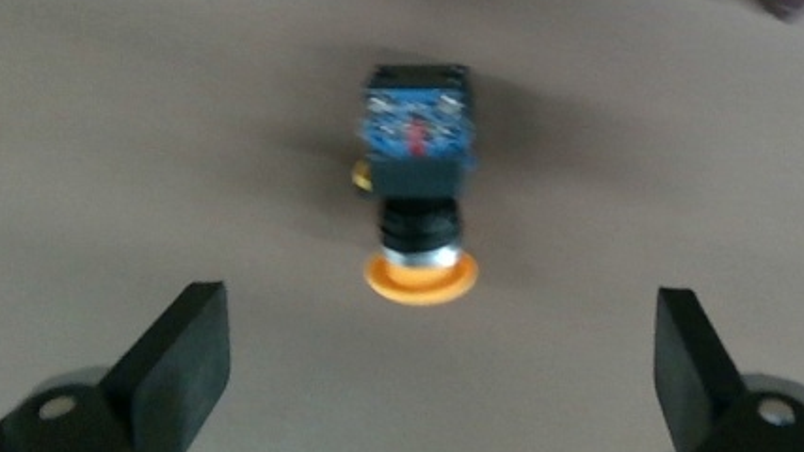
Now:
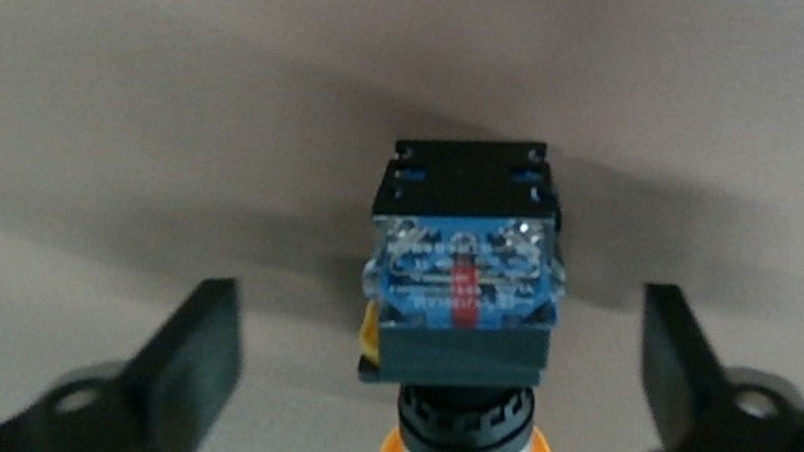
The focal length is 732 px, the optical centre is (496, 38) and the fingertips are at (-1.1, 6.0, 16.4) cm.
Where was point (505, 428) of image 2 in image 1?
[443, 227]
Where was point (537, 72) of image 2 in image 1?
[456, 22]
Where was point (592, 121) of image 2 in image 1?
[489, 52]
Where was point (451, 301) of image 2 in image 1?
[410, 142]
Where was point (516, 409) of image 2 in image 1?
[452, 221]
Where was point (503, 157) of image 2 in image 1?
[439, 69]
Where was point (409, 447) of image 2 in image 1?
[386, 244]
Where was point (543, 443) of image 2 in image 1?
[469, 257]
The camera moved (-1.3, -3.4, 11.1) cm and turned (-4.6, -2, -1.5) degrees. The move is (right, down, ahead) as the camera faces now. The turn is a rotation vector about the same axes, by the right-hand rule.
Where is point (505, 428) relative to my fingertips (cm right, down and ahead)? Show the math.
Same point in image 1: (443, 227)
Lens distortion: small
Corrected for the turn = (443, 227) rotated by (4.6, 2, 1.5) degrees = (465, 164)
Parallax in y = 164 - 428 = -264 px
Pixels from centre = 164 - 38 = 126 px
Depth = (focal length * move down - pixels from centre * move ahead) / parallax = (732 * (-3.4) - 126 * 11.1) / (-264) = (-2488.8 - 1398.6) / (-264) = -3887.4 / (-264) = 14.7 cm
Right of the camera = (x - centre x) * depth / focal length = (505 - 496) * 14.7 / 732 = 0.2 cm
Down from the camera = (y - centre y) * depth / focal length = (428 - 38) * 14.7 / 732 = 7.8 cm
Offset = (right, down, depth) - fingertips = (0.2, 7.8, 14.7) - (-1.1, 6.0, 16.4) = (1.3, 1.8, -1.7) cm
Between the fingers? maybe
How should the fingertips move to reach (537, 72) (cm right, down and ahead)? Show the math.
Same point in image 1: (456, 22)
Lens distortion: small
Corrected for the turn = (456, 22) rotated by (4.6, 2, 1.5) degrees = (483, -38)
Parallax in y = -38 - 72 = -110 px
Pixels from centre = -38 - 38 = -76 px
Depth = (focal length * move down - pixels from centre * move ahead) / parallax = (732 * (-3.4) - (-76) * 11.1) / (-110) = (-2488.8 - (-843.6)) / (-110) = -1645.2 / (-110) = 15.0 cm
Right of the camera = (x - centre x) * depth / focal length = (537 - 496) * 15.0 / 732 = 0.8 cm
Down from the camera = (y - centre y) * depth / focal length = (72 - 38) * 15.0 / 732 = 0.7 cm
Offset = (right, down, depth) - fingertips = (0.8, 0.7, 15.0) - (-1.1, 6.0, 16.4) = (1.9, -5.3, -1.4) cm
Between the fingers? no
